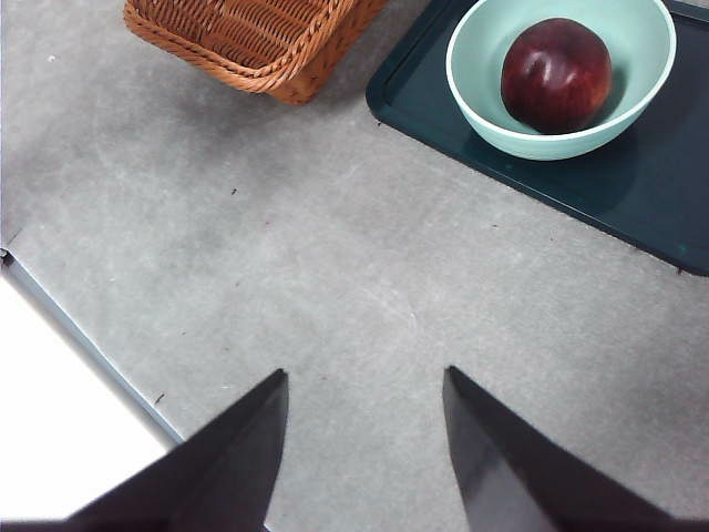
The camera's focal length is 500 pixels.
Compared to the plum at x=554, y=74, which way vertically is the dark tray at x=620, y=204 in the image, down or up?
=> down
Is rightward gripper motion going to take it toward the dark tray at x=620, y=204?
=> Yes.
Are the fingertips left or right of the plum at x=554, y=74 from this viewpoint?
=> left
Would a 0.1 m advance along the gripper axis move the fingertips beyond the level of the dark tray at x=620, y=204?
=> No.
